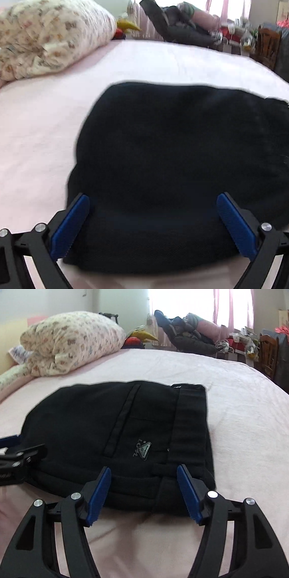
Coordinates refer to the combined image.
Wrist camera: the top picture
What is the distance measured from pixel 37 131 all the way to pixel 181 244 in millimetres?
249

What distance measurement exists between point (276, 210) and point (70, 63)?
23.04 inches

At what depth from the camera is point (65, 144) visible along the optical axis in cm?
18.9

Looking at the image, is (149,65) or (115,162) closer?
(115,162)

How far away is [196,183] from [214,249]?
0.191ft

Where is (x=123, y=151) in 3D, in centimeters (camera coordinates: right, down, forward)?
(-1.8, 0.6, 13.1)

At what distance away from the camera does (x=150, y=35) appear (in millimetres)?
1739

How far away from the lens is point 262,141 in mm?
146

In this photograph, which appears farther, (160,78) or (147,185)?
(160,78)

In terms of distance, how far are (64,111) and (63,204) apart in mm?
179

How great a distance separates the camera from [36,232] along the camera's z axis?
57mm

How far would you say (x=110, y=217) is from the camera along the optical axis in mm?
102

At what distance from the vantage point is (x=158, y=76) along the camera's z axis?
0.384m

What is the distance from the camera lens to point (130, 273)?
8.1 centimetres

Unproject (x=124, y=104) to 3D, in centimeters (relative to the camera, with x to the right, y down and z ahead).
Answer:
(-2.1, -4.3, 16.2)

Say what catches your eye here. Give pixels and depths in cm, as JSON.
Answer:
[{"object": "pants", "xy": [180, 168], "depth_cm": 13.1}]

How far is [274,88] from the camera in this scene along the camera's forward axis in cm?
47.0

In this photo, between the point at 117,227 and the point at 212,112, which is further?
the point at 212,112
